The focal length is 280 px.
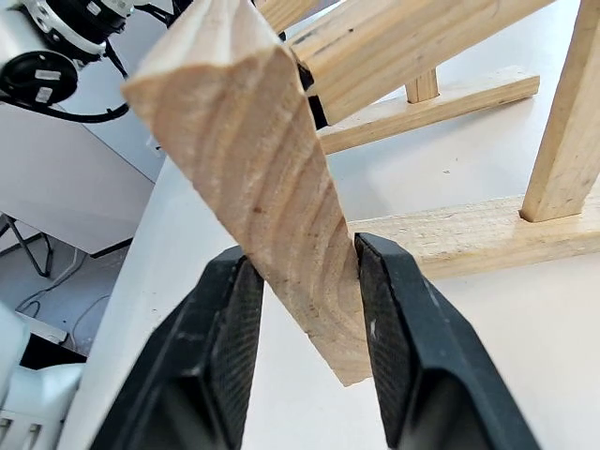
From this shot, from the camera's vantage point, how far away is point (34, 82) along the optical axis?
0.25 meters

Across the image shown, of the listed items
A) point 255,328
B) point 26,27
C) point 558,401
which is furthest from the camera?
point 26,27

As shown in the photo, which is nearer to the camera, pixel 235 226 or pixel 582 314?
pixel 235 226

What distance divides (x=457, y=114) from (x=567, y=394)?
0.772ft

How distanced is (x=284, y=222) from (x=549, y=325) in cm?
16.0

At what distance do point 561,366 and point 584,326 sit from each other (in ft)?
0.08

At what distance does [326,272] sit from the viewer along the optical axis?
8.7cm

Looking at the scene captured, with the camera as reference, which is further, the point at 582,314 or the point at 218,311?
the point at 582,314

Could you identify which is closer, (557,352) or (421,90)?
(557,352)

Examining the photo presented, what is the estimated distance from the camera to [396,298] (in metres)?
0.06

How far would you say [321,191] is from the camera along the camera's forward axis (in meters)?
0.07

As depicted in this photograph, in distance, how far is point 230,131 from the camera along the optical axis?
0.193 feet

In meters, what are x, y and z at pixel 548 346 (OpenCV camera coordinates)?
(0.122, 0.057, 0.143)

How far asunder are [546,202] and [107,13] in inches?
14.57

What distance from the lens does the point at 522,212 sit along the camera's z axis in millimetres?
167

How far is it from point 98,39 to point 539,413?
0.42 metres

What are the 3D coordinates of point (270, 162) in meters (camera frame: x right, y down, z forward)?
(-0.008, -0.016, 0.064)

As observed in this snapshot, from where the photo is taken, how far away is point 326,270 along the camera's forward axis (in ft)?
0.29

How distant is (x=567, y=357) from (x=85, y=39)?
1.393 feet

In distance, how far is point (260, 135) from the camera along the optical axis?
61mm

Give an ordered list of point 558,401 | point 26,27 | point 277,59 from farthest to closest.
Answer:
point 26,27
point 558,401
point 277,59

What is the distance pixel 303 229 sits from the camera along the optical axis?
0.08m

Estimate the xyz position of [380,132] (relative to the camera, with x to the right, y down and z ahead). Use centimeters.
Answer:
(7.3, -10.0, 28.4)
